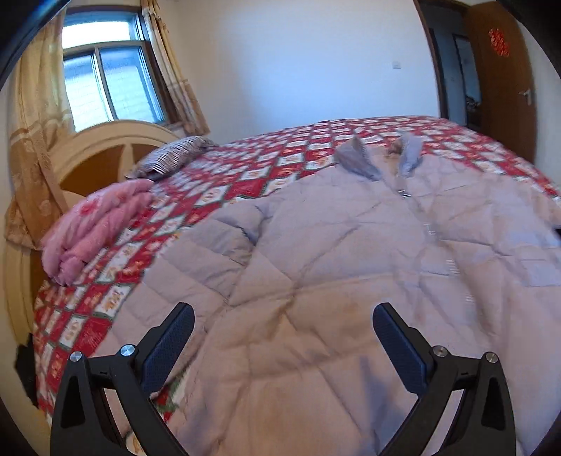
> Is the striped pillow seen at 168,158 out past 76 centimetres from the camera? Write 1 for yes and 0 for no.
1
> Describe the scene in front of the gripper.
A pale quilted jacket is spread out on a bed in a bedroom, with the two black fingers of a gripper in front of it. The bed has a patterned cover and a curved wooden headboard, with a pillow and a bunched pink cloth near it. A curtained window is on the left and a doorway is at the back right.
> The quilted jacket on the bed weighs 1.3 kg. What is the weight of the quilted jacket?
1.3 kg
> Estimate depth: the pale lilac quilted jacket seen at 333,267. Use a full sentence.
From the viewpoint of this photo, the pale lilac quilted jacket seen at 333,267 is 18.8 centimetres away.
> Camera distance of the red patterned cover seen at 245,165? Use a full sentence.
The estimated depth of the red patterned cover seen at 245,165 from the camera is 72.1 centimetres.
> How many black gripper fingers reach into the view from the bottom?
Two black gripper fingers reach into the view.
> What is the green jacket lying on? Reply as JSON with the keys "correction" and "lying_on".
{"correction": "The jacket is pale lilac, not green.", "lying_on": "a bed with a red and white patterned cover"}
